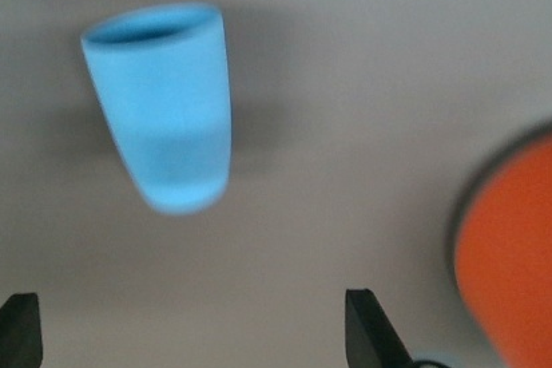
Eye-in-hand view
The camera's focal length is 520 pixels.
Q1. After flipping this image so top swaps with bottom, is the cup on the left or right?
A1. left

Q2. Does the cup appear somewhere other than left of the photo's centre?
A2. no

